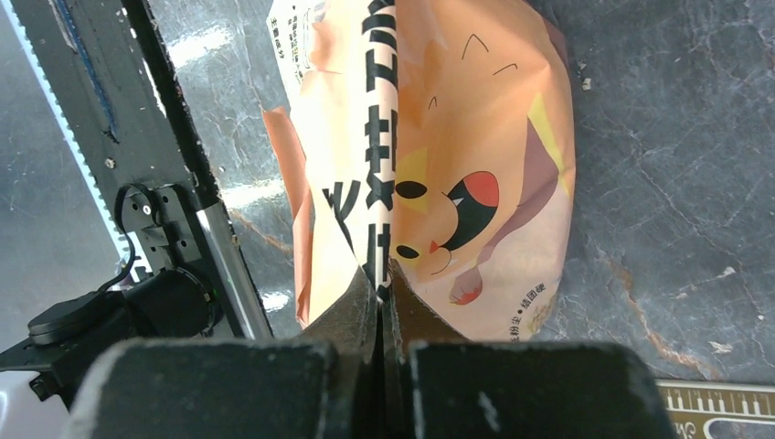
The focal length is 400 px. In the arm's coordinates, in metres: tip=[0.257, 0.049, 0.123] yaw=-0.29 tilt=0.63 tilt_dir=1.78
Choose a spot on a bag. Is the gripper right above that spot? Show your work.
Bag: at (426, 80)
Going straight down, the gripper lands at: (440, 190)
Offset right in the image ≈ 0.013 m (measured in the arm's xy plane; from this camera angle, the point appears left of the landing spot)
Offset up in the image ≈ 0.066 m
Image right, in the arm's axes = (cos(yaw), sin(yaw)) = (cos(-0.29), sin(-0.29)) = (0.958, -0.286)
Image up, in the arm's axes = (-sin(yaw), cos(yaw)) = (0.286, 0.958)
Move = offset right · image right + offset up · image up = 0.013 · (0.958, -0.286) + 0.066 · (0.286, 0.958) = (0.031, 0.060) m
Goal = tip + move = (0.257, 0.049) + (0.031, 0.060) = (0.288, 0.109) m
Length of the move = √(0.031² + 0.060²) = 0.068 m
Lined up (within 0.02 m)? 0.068 ≥ 0.02, so no
